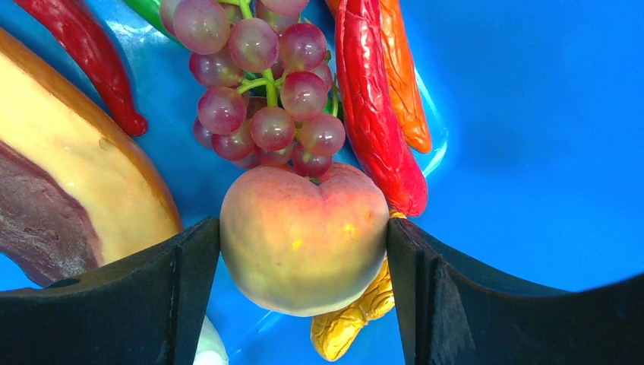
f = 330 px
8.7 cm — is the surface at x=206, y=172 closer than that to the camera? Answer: No.
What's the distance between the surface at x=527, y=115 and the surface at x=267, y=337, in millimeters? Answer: 200
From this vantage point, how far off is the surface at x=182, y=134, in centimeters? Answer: 15.8
